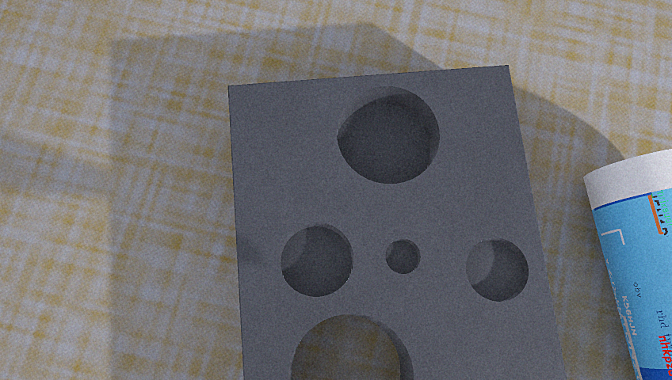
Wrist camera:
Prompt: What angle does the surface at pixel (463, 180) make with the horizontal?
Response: around 0°

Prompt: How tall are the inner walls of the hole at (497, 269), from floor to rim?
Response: around 0.3 in

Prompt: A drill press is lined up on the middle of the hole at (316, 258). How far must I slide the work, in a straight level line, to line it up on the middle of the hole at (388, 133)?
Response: around 2.3 in

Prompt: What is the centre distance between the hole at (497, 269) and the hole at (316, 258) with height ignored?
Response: around 2.8 in

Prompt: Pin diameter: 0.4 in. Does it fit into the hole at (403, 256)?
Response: yes

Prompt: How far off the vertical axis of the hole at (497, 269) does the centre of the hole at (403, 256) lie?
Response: around 1.5 in

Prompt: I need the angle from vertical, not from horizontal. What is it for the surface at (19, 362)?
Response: around 90°

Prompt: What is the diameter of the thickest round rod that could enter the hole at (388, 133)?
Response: around 1.7 in

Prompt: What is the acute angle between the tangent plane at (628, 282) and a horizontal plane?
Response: around 78°

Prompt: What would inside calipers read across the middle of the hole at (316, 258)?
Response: around 1.1 in

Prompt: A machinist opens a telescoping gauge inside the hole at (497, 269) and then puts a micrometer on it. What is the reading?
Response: around 1.0 in

